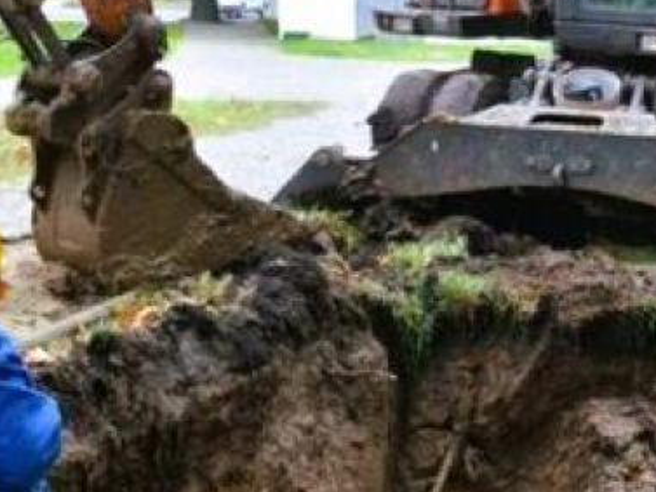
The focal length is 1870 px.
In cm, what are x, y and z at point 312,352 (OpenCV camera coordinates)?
(-7, 47, 832)

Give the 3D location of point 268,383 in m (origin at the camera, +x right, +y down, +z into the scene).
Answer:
(-0.25, 0.58, 8.02)

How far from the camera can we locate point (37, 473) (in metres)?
4.62

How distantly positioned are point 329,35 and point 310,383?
3388cm

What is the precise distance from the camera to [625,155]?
960cm

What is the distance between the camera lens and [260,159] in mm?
17044

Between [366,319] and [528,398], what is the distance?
0.87 metres

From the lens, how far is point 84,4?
9131 millimetres

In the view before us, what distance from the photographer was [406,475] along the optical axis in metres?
8.76

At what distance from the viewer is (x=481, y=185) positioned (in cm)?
1002

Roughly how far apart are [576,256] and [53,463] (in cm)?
527

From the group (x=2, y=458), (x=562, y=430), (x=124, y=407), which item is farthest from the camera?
(x=562, y=430)

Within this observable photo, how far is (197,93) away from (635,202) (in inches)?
621

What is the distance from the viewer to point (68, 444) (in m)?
6.72

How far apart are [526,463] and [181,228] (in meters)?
1.97

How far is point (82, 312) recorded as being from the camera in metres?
8.46

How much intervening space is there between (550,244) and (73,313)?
310 cm

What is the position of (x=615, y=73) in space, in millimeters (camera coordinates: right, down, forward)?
(1692, -1021, 10971)

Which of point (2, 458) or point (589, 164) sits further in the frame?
point (589, 164)

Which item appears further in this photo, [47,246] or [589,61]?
[589,61]

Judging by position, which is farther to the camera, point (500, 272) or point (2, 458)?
point (500, 272)

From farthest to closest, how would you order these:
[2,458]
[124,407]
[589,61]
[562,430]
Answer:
[589,61], [562,430], [124,407], [2,458]

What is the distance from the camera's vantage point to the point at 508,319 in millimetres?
8866
